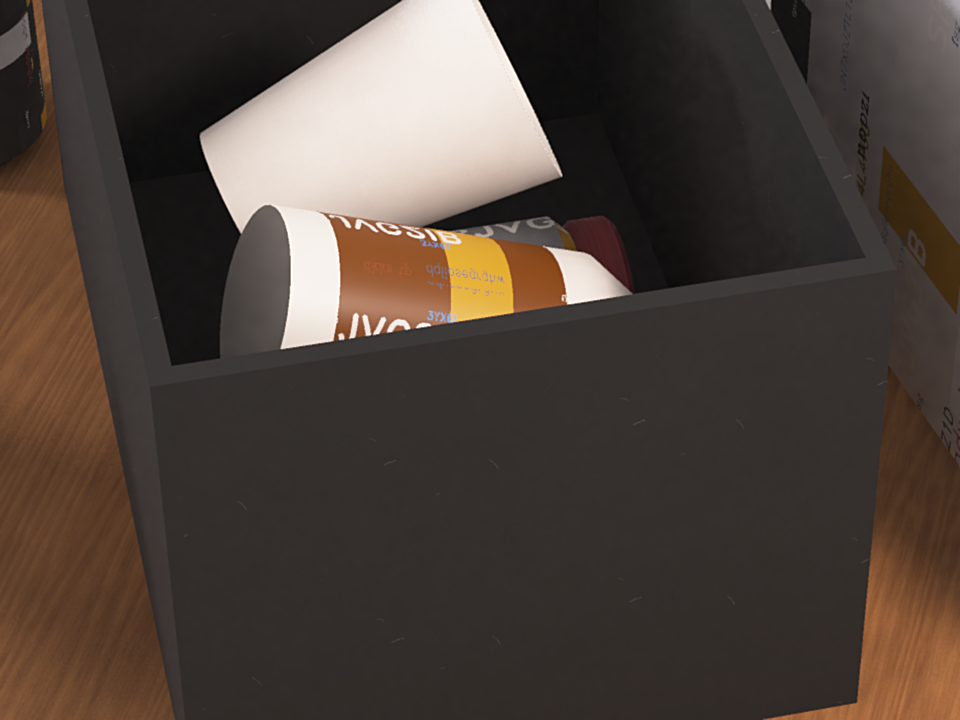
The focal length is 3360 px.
Say which is nearer to the lens: the spot at column 390, row 3 or the spot at column 394, row 324. Of the two, the spot at column 390, row 3 and the spot at column 394, row 324, the one nearest the camera is the spot at column 394, row 324.
At what distance from the camera does the cup at column 387, row 125 appear? The cup at column 387, row 125 is at a depth of 40.0 in.
Depth of the spot at column 721, row 296 from the viewer? The distance between the lens and the spot at column 721, row 296 is 34.8 in.
The spot at column 821, row 547 or the spot at column 313, row 53: which one is farther away from the camera? Of the spot at column 821, row 547 and the spot at column 313, row 53, the more distant from the viewpoint is the spot at column 313, row 53.
What's the camera's distance to the spot at column 943, row 273? Along the camera's viewing axis, the spot at column 943, row 273 is 41.4 in out.
Camera distance of the spot at column 906, row 612? The distance from the camera to the spot at column 906, row 612 is 40.6 in.
How distant is the spot at column 390, row 3 from the spot at column 943, row 273? The distance separating the spot at column 943, row 273 and the spot at column 390, row 3 is roughly 9.0 in.
